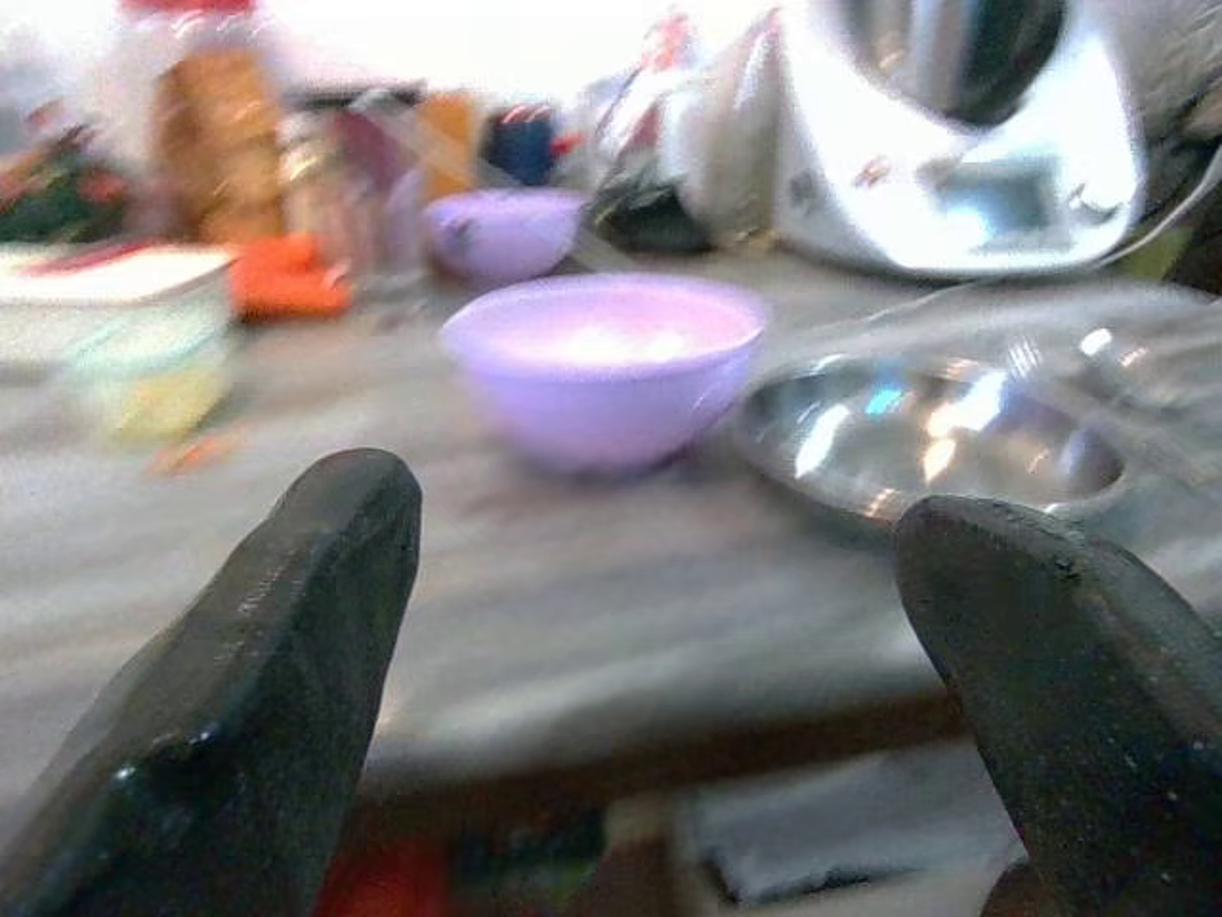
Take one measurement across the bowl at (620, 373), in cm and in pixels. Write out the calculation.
Real span ≈ 12.2 cm
Endpoints: (464, 373), (747, 373)
Apparent span = 747 - 464 = 283 px
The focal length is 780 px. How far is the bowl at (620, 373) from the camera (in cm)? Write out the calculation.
Distance = focal length * real span / apparent span = 780 * 12.2 / 283 = 33.6 cm
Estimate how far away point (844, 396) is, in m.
0.38
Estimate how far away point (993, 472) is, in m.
0.34
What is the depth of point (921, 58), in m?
0.66
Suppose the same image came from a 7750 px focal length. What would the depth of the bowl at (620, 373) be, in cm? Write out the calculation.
Distance = focal length * real span / apparent span = 7750 * 12.2 / 283 = 334.1 cm
